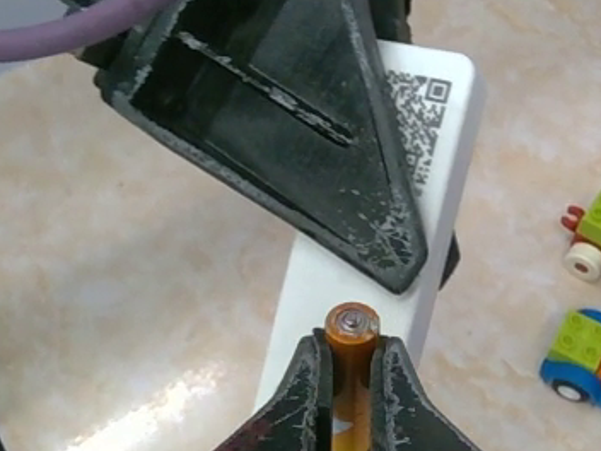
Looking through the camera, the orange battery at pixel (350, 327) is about 13.7 cm away.
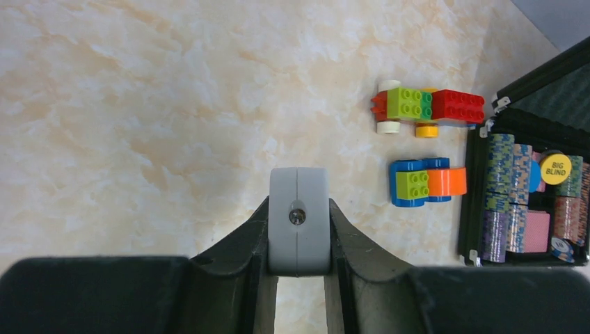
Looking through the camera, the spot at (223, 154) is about 29.2 cm away.
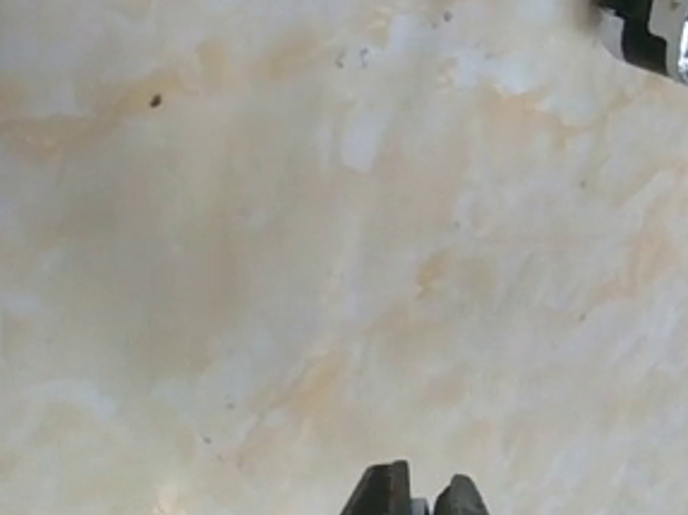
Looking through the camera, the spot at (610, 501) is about 46.0 cm away.
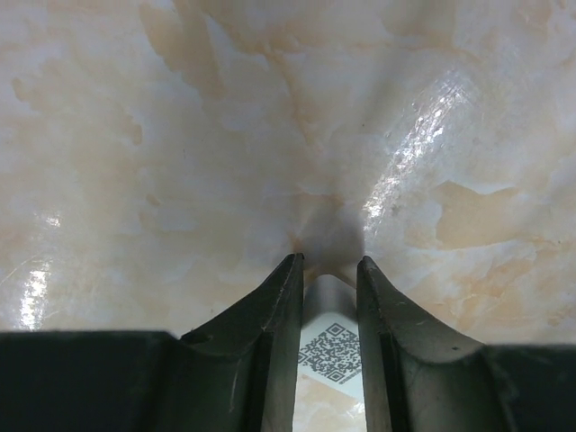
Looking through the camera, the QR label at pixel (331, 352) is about 14.5 cm away.
